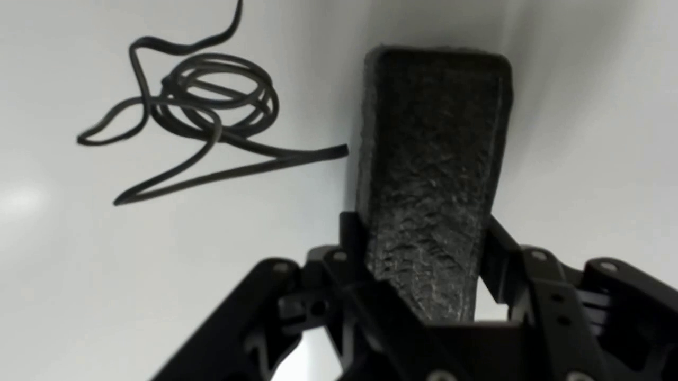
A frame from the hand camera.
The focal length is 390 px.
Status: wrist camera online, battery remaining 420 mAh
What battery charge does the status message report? 420 mAh
From where the camera stands, is pixel (465, 184) or pixel (553, 54) closer? Pixel (465, 184)
Which one is more distant from the lens: the duster at (439, 132) or the scribble at (322, 154)? The scribble
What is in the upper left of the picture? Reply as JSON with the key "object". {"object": "dark looping scribble"}
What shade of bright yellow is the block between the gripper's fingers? It's not yellow; it's black.
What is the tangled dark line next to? It is to the left of the dark rectangular block, on the white surface.
